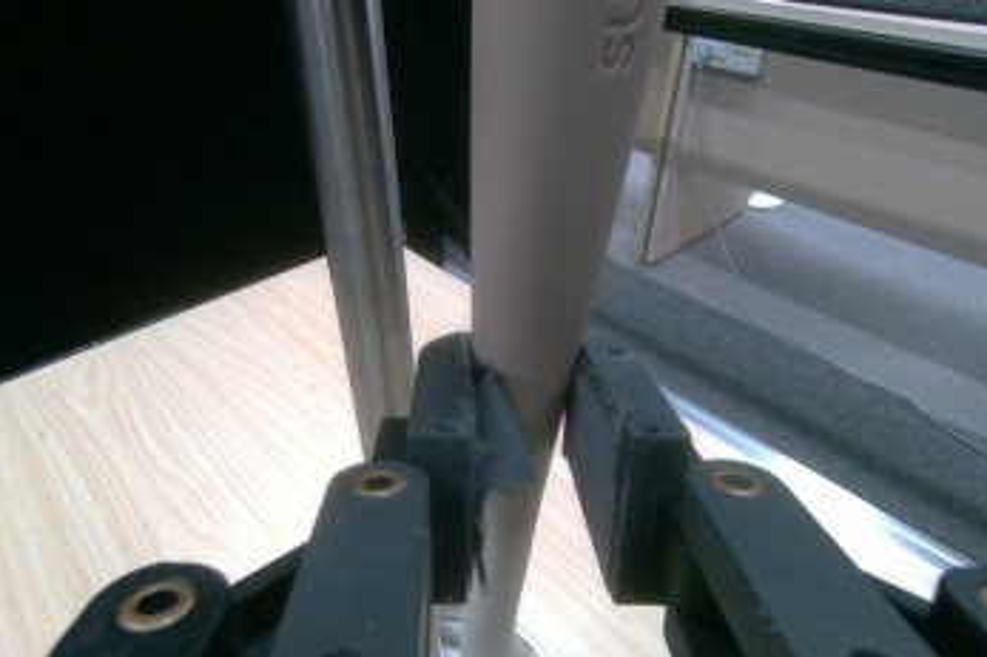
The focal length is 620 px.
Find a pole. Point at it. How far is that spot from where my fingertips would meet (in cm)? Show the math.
Where the fingertips would meet: at (511, 377), depth ≈ 11.2 cm
Pole: at (351, 214), depth ≈ 12.9 cm
Forward = object depth - fingertip depth = 12.9 - 11.2 = 1.7 cm
Right of the fingertips ≈ -3.2 cm
Down from the fingertips ≈ -3.3 cm
Total distance = √(forward² + right² + down²) = √(1.7² + (-3.2)² + (-3.3)²) = 4.9 cm
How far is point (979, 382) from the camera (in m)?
1.534
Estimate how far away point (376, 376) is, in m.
0.156
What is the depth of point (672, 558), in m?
0.077
